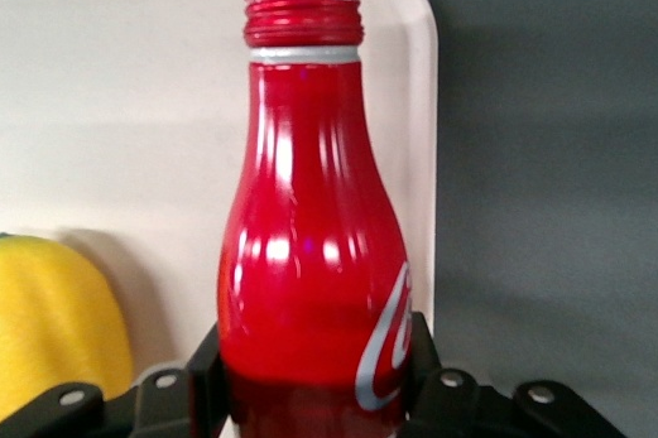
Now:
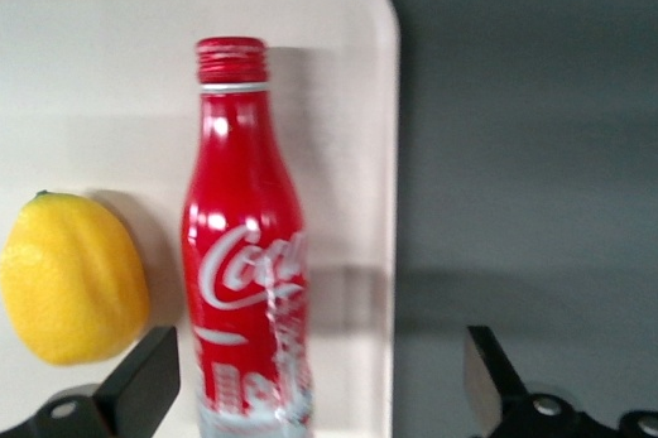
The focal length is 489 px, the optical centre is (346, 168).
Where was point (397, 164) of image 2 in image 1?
[433, 194]
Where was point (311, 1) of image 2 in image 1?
out of view
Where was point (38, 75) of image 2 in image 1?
[2, 93]
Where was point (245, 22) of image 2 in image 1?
hidden
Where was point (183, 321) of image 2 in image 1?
hidden
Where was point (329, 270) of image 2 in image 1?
hidden
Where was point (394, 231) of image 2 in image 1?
[431, 276]
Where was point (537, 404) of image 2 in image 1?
on the gripper
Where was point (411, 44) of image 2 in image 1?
[449, 47]
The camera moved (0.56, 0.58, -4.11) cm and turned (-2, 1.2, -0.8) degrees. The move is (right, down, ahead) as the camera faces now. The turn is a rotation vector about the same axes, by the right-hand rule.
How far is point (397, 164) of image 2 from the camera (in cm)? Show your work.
Match in image 1: (433, 194)
Lens distortion: small
Without the rotation = (433, 194) rotated by (2, -1.2, 0.8) degrees = (422, 178)
Disparity in x = 422 − 397 = 25 px
Pixels from centre = 422 − 346 = 76 px
Depth = (focal length × move right − pixels from centre × move ahead) ÷ disparity = (489 × 0.56 − 76 × (-4.11)) ÷ 25 = (273.84 − (-312.36)) ÷ 25 = 586.2 ÷ 25 = 23.4 cm
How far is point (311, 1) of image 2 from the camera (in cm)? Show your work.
Match in image 1: out of view, so can't triangulate
Depth by eye ≈ 21.7 cm
